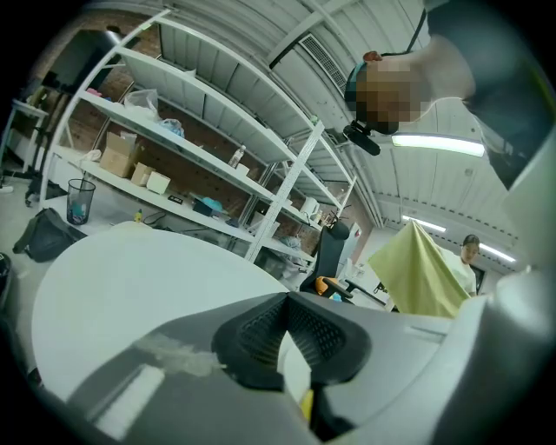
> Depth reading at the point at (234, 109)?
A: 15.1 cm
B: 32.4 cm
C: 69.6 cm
C
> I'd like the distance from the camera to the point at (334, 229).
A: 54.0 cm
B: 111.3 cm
B
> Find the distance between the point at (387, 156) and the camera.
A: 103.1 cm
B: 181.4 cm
B
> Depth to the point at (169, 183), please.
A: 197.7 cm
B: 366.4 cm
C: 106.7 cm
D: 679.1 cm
C
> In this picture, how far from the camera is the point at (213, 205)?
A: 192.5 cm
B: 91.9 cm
B
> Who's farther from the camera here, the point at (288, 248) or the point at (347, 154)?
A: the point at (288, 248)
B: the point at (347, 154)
B
